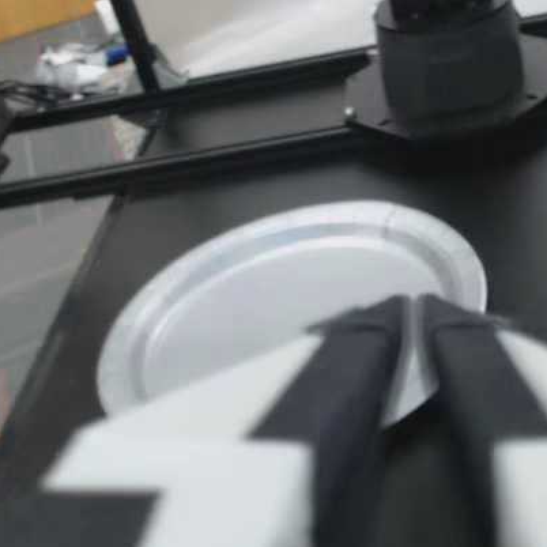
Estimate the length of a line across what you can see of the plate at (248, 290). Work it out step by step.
Actual span ≈ 27.3 cm
Edges: (106, 340), (463, 238)
Apparent span = √((463 − 106)² + (340 − 238)²) = 371 px
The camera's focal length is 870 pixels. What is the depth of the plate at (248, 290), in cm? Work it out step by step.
Distance = focal length × actual span ÷ apparent span = 870 × 27.3 ÷ 371 = 64.0 cm
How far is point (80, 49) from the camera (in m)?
4.253
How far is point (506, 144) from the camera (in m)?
0.784
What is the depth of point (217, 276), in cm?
69.9
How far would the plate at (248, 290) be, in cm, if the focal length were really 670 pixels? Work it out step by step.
Distance = focal length × actual span ÷ apparent span = 670 × 27.3 ÷ 371 = 49.3 cm
